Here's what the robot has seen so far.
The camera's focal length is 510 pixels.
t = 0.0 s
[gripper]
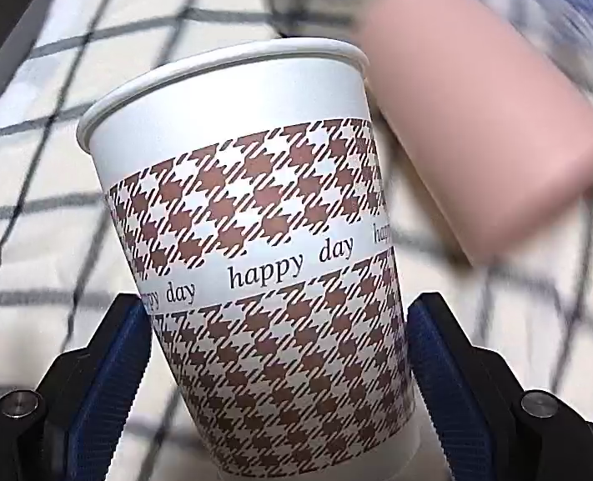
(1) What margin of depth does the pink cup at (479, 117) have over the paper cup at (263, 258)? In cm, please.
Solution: My estimate is 6.7 centimetres.
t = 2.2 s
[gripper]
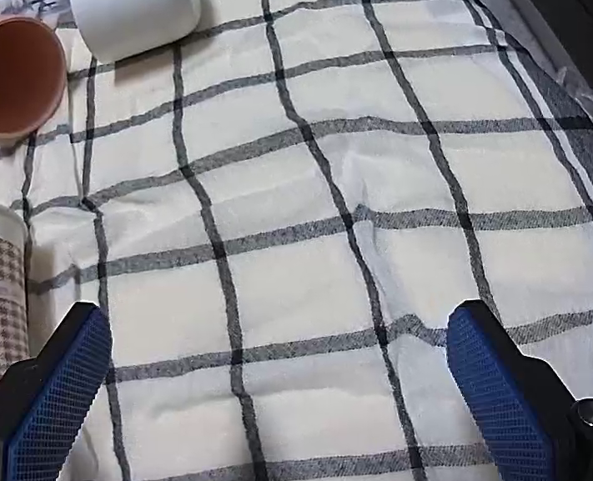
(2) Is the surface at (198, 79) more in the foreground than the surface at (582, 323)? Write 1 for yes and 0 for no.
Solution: 0
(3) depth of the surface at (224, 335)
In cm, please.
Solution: Around 21.0 centimetres.
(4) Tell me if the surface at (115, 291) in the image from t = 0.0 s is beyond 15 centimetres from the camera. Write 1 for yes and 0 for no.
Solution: 1
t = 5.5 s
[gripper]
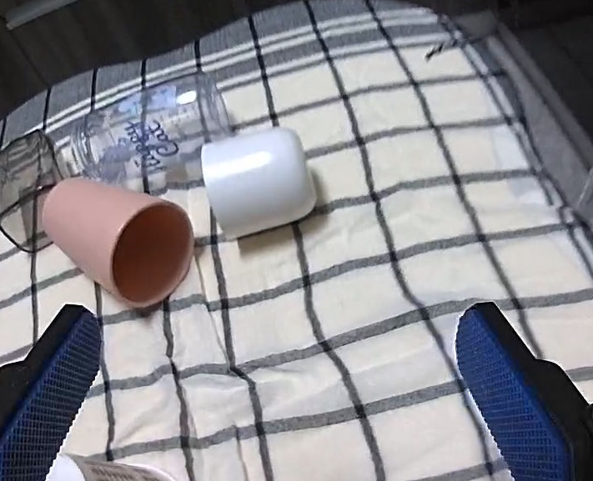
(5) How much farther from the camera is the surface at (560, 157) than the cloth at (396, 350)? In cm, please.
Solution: My estimate is 53.5 centimetres.
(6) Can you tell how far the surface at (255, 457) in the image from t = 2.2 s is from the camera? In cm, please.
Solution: I'd estimate 18.6 centimetres.
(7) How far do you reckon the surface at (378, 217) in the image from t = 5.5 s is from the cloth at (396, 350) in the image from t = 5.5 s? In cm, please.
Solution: Around 9.7 centimetres, point to point.
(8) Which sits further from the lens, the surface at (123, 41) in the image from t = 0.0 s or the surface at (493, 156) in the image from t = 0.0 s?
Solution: The surface at (123, 41) in the image from t = 0.0 s, I'd say.
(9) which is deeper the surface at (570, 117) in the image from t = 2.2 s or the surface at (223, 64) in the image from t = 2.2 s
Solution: The surface at (223, 64) in the image from t = 2.2 s is more distant.
